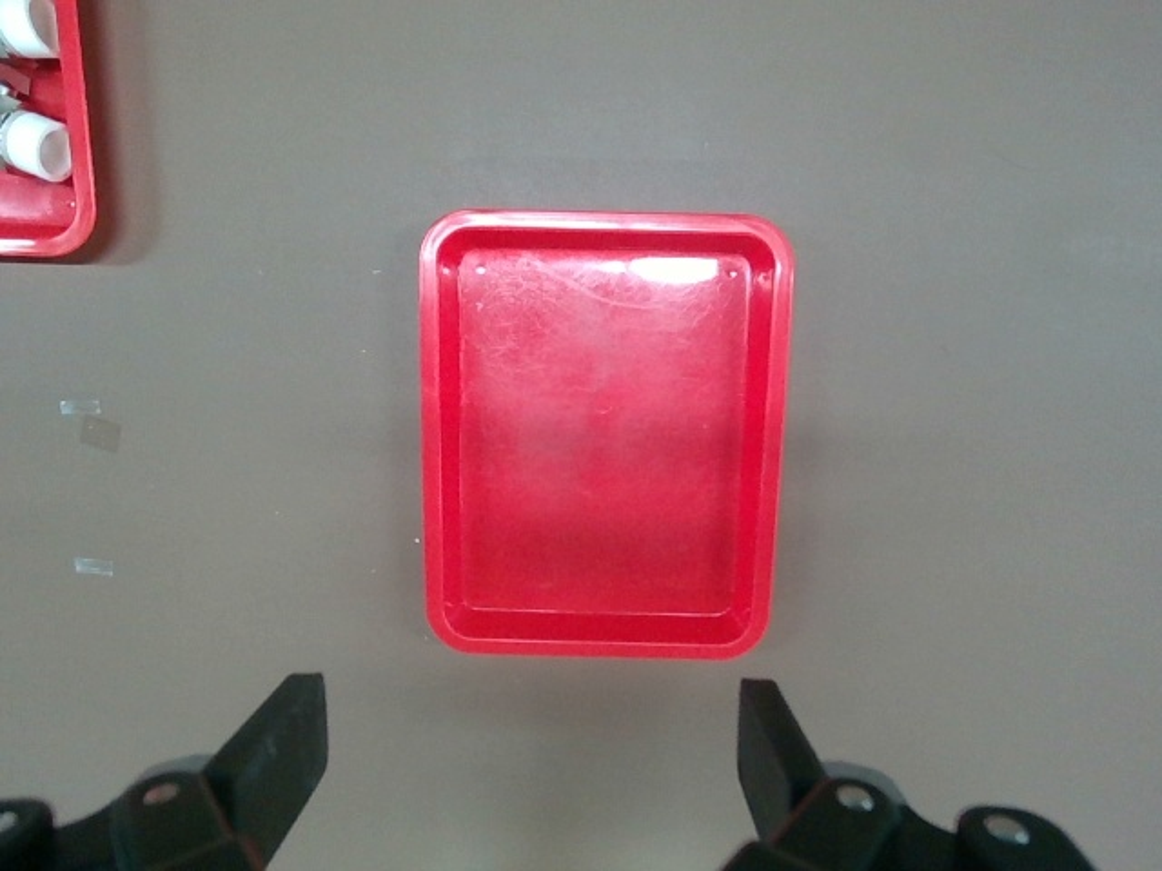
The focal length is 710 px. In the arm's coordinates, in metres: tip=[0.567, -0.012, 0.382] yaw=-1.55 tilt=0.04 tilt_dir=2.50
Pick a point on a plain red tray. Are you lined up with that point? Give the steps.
Plain red tray: pixel (607, 432)
Spot straight below the gripper: (577, 444)
Offset right in the picture ~ 0.023 m
Offset up in the picture ~ 0.009 m
Picture right, in the arm's axes = (cos(yaw), sin(yaw)) = (cos(-1.55), sin(-1.55)) = (0.021, -1.000)
Picture up, in the arm's axes = (-sin(yaw), cos(yaw)) = (1.000, 0.021)
Move = offset right * picture right + offset up * picture up = 0.023 * (0.021, -1.000) + 0.009 * (1.000, 0.021) = (0.009, -0.023) m
Target = tip + move = (0.567, -0.012) + (0.009, -0.023) = (0.576, -0.035) m
Distance to move = sqrt(0.009**2 + (-0.023)**2) = 0.025 m
Lined up (within 0.02 m)? 0.025 >= 0.02, so no
